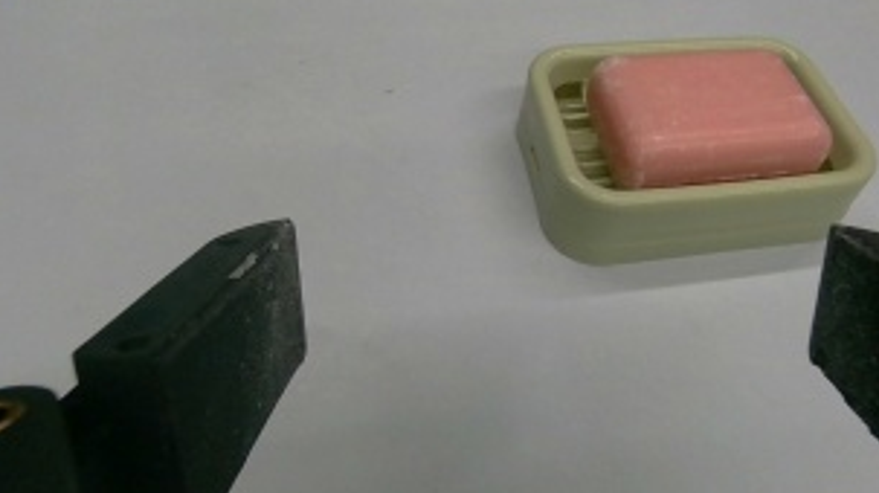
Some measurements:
Query: Give me the longest visible dimension of the pink soap bar. I need it in centimeters. Tell me briefly.
Result: Roughly 7.8 cm.
Query: How far does the soap dish lie from the point of view of this shot, in centimeters? Tell me briefly.
Result: Roughly 21.3 cm from the viewpoint.
Query: Find the distance between the pink soap bar and the camera. I need it in centimeters. Tell me briefly.
Result: I'd estimate 21.7 cm.
